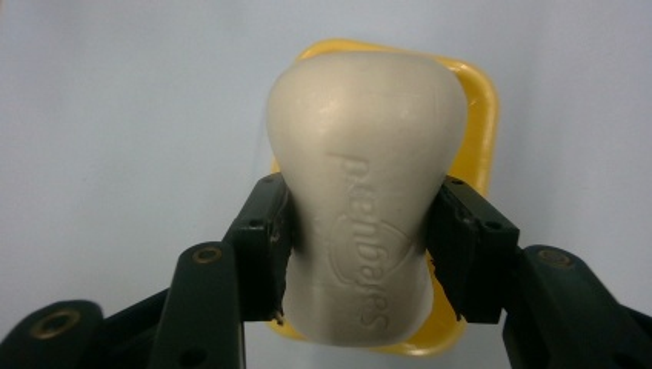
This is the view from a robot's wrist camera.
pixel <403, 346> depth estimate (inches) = 5.6
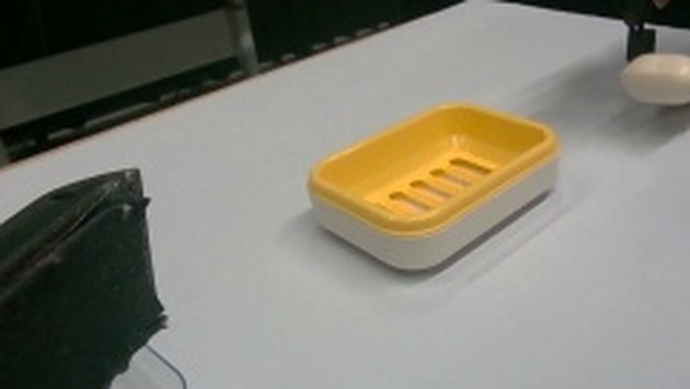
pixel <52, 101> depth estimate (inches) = 74.1
